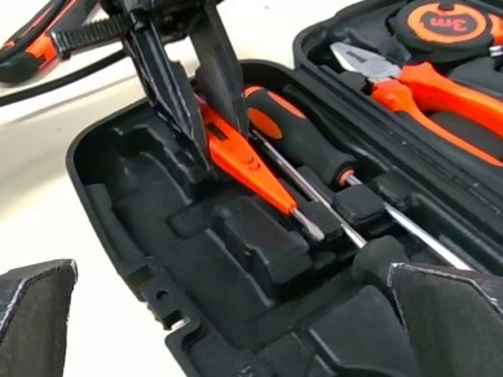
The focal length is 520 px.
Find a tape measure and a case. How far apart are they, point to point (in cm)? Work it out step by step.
Tape measure: pixel (442, 27), depth ≈ 30.2 cm
Case: pixel (278, 334), depth ≈ 21.3 cm
Gap across the image ≈ 20.0 cm
Depth gap = 30.2 − 21.3 = 8.9 cm
Total distance = √(gap across the image² + depth gap²) = √(20.0² + 8.9²) = 21.9 cm
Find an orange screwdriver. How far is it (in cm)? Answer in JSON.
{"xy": [235, 157], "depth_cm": 24.9}
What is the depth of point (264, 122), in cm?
27.5
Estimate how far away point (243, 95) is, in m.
0.26
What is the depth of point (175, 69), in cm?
24.2
